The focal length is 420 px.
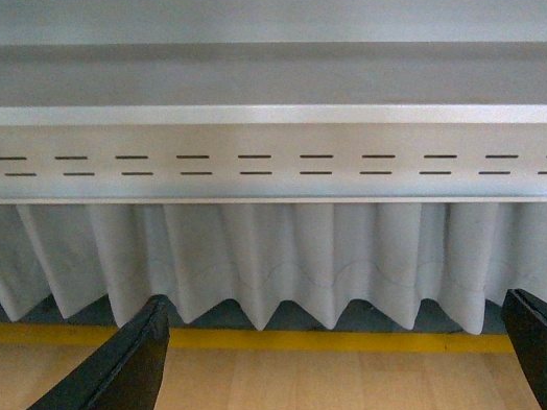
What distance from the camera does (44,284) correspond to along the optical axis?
75.3cm

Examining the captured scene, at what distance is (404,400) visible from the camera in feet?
2.333

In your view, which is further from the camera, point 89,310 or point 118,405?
point 89,310

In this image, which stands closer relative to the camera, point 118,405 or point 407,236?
point 118,405

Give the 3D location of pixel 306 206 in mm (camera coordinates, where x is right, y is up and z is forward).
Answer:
(59, -2, 745)

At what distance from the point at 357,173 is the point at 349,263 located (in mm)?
228

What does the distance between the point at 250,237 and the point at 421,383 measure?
404mm

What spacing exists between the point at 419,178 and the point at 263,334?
397 mm

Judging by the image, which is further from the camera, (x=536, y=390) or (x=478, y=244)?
(x=478, y=244)

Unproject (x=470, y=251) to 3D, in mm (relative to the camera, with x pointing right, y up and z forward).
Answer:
(359, -86, 745)

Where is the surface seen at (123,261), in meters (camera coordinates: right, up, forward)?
(-0.279, -0.106, 0.781)

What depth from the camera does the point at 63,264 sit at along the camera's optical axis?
0.782m

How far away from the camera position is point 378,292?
735 mm

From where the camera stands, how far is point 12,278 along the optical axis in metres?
0.763

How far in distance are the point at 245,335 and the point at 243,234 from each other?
0.617 ft

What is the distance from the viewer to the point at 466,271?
73.8 cm

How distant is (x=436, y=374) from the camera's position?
0.724 m

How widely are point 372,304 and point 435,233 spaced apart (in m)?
0.197

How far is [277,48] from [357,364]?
55.4 centimetres

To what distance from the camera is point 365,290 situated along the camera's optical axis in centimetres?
74.0

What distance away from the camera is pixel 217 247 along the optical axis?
2.660ft
